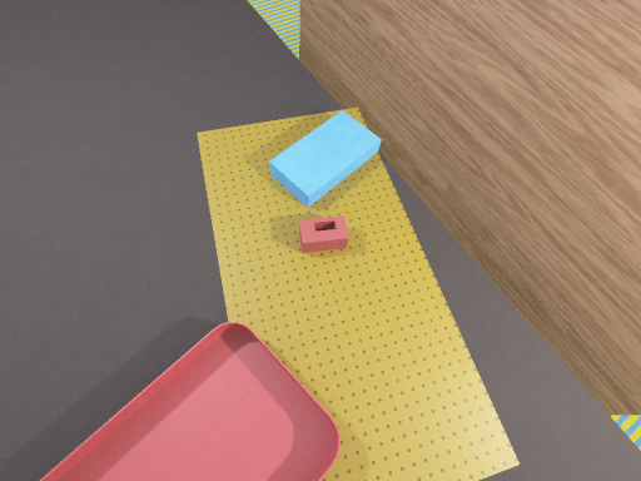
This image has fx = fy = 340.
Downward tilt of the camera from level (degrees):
63
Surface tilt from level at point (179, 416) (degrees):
0
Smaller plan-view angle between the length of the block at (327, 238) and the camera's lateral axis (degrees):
9
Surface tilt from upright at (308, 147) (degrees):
90
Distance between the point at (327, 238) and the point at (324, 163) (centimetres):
12.7
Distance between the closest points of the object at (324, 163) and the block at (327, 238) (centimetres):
3.7
